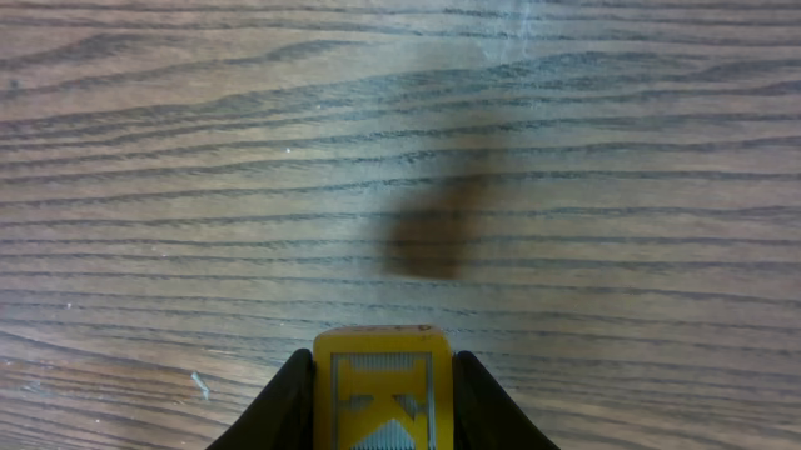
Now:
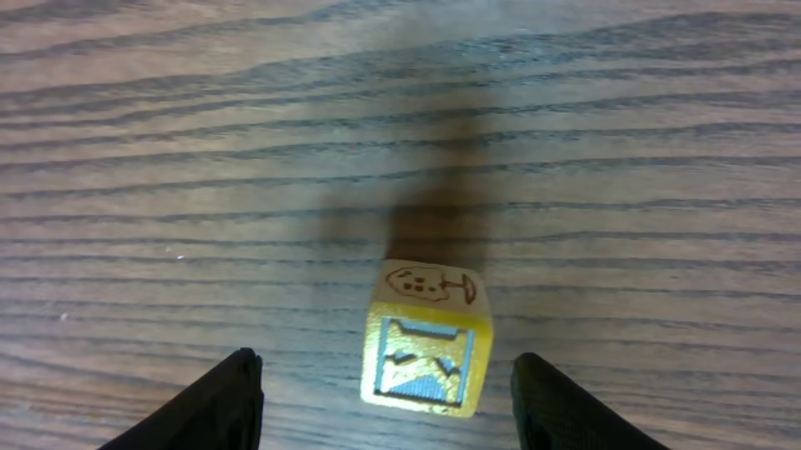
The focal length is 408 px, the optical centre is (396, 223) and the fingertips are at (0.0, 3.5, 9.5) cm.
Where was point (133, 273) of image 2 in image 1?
[125, 268]
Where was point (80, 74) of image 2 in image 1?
[84, 104]
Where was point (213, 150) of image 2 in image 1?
[189, 166]
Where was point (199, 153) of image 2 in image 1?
[178, 168]
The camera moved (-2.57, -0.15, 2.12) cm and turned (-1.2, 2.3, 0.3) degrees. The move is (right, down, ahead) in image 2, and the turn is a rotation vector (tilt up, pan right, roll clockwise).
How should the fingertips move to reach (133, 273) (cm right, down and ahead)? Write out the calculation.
Same point in image 1: (125, 268)
Lens distortion: small
Without the rotation = (125, 268) rotated by (1.2, -2.3, -0.3) degrees = (102, 262)
Shift in x = 102 − 133 = -31 px
Pixels from centre = 102 − 396 = -294 px
Depth = (focal length × move right − pixels from centre × move ahead) / shift = (408 × (-2.57) − (-294) × 2.12) / (-31) = (-1048.56 − (-623.28)) / (-31) = -425.28 / (-31) = 13.7 cm
Right of the camera = (x − centre x) × depth / focal length = (133 − 396) × 13.7 / 408 = -8.8 cm
Down from the camera = (y − centre y) × depth / focal length = (273 − 223) × 13.7 / 408 = 1.7 cm
From the fingertips = (right, down, depth) − fingertips = (-8.8, 1.7, 13.7) − (0.0, 3.5, 9.5) = (-8.8, -1.8, 4.2) cm
Between the fingers? no
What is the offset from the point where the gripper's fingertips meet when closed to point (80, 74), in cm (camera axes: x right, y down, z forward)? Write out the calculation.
Same point in image 1: (84, 104)
Lens distortion: small
Without the rotation = (84, 104) rotated by (1.2, -2.3, -0.3) degrees = (54, 92)
Shift in x = 54 − 80 = -26 px
Pixels from centre = 54 − 396 = -342 px
Depth = (focal length × move right − pixels from centre × move ahead) / shift = (408 × (-2.57) − (-342) × 2.12) / (-26) = (-1048.56 − (-725.04)) / (-26) = -323.52 / (-26) = 12.4 cm
Right of the camera = (x − centre x) × depth / focal length = (80 − 396) × 12.4 / 408 = -9.6 cm
Down from the camera = (y − centre y) × depth / focal length = (74 − 223) × 12.4 / 408 = -4.5 cm
From the fingertips = (right, down, depth) − fingertips = (-9.6, -4.5, 12.4) − (0.0, 3.5, 9.5) = (-9.6, -8.0, 2.9) cm
Between the fingers? no
